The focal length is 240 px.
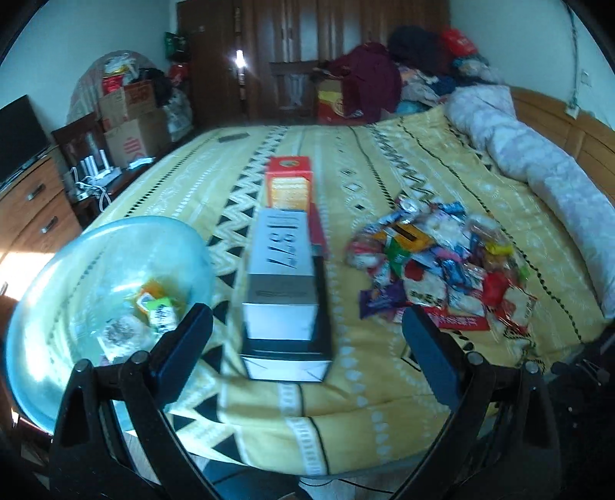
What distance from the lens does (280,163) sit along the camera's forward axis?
386 millimetres

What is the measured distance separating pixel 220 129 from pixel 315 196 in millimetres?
984

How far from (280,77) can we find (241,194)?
1674 mm

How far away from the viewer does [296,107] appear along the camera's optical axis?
181.0 centimetres

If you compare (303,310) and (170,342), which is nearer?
(170,342)

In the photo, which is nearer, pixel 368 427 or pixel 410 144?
pixel 368 427

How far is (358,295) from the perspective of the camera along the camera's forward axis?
1.191ft

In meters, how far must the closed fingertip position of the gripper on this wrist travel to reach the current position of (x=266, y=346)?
0.11

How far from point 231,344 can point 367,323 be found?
192 millimetres

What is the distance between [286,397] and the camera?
22.8 centimetres

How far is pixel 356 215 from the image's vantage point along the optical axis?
53.1cm

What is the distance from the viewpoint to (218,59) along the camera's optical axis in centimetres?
177.1

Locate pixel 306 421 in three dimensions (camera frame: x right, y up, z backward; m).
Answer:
(0.003, -0.193, -0.206)

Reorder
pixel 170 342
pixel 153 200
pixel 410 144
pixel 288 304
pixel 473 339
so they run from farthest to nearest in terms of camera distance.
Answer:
pixel 410 144 → pixel 153 200 → pixel 473 339 → pixel 288 304 → pixel 170 342

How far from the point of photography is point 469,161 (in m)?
0.79

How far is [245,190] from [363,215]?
31.9 cm

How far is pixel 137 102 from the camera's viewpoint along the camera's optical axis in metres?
1.11

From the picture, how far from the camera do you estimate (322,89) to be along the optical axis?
1469 mm

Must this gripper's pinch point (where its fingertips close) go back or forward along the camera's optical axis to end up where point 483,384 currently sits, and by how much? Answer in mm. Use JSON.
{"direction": "back", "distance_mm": 83}

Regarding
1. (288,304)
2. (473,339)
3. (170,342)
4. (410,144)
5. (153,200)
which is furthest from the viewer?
(410,144)

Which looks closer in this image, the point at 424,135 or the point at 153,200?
the point at 153,200

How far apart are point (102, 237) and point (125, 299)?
11.8 centimetres

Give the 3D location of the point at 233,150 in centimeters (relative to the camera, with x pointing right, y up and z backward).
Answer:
(-29.1, 39.3, -89.4)

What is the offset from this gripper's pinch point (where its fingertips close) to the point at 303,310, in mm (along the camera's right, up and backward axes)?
(0, -20, -62)

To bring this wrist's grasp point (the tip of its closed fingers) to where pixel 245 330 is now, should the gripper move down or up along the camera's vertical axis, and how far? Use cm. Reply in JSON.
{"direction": "down", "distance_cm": 4.9}

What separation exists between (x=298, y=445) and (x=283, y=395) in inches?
2.60

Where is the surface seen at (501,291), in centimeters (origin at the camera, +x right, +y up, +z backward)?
(36.7, -8.6, -31.7)
